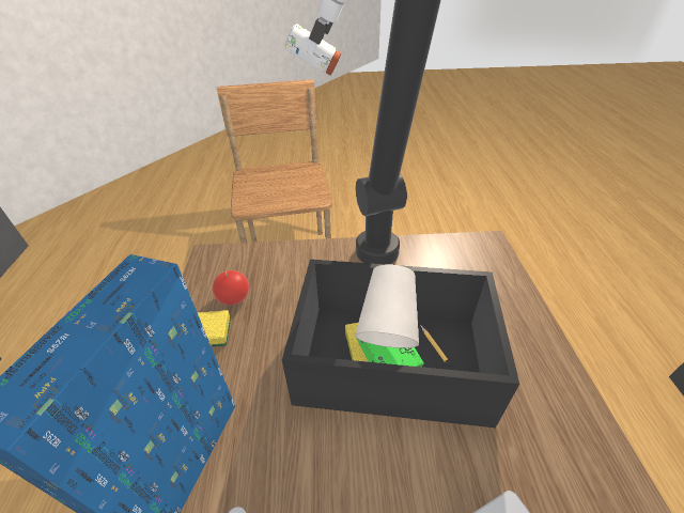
<question>Find the distance between the cup seen at column 390, row 309 and the camera.
[A] 511mm [B] 317mm [C] 824mm [D] 1328mm</question>
<answer>[A]</answer>
<question>Can you see whether the spot at column 515, row 387 or the jar seen at column 321, row 53 is farther from the camera?
[A] the spot at column 515, row 387 [B] the jar seen at column 321, row 53</question>
<answer>[B]</answer>
<question>Is the spot at column 196, row 215 out past 4400mm from the camera?
[A] Yes [B] No</question>
<answer>[B]</answer>
<question>Is distance camera to the spot at column 507, row 186 smaller than 1000mm?
[A] No [B] Yes</question>
<answer>[A]</answer>
<question>Please give distance of the jar seen at column 321, row 53 from the cup seen at column 390, row 309.
[A] 1214mm [B] 466mm [C] 288mm [D] 752mm</question>
<answer>[D]</answer>
<question>Compute the depth of the spot at column 17, row 421 in camera coordinates.
[A] 264mm [B] 548mm [C] 127mm [D] 61mm</question>
<answer>[A]</answer>
<question>What's the camera depth reading for the spot at column 49, row 457?
[A] 281mm [B] 197mm [C] 139mm [D] 400mm</question>
<answer>[A]</answer>
<question>What is the distance between the camera and the spot at column 286, row 219?
[A] 5353mm [B] 3545mm [C] 2347mm</question>
<answer>[C]</answer>
